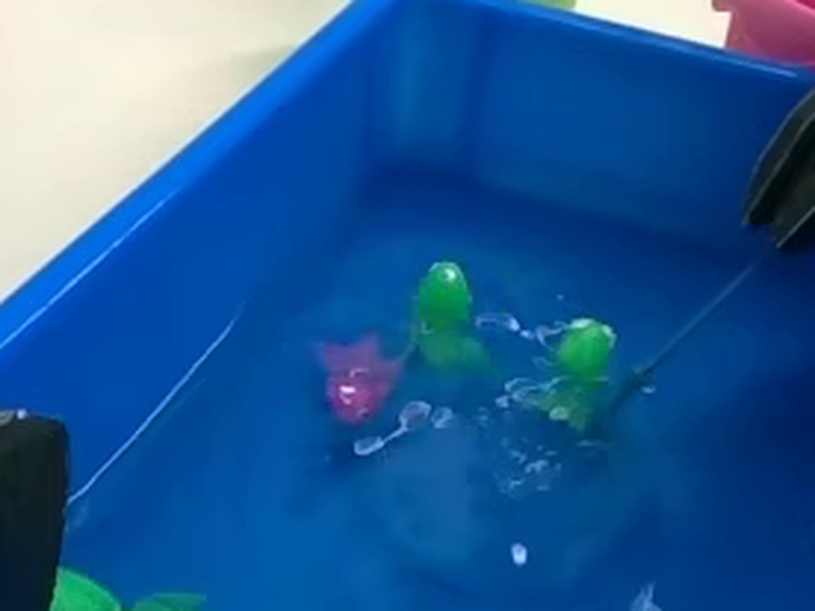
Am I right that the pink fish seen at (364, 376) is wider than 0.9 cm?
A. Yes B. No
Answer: A
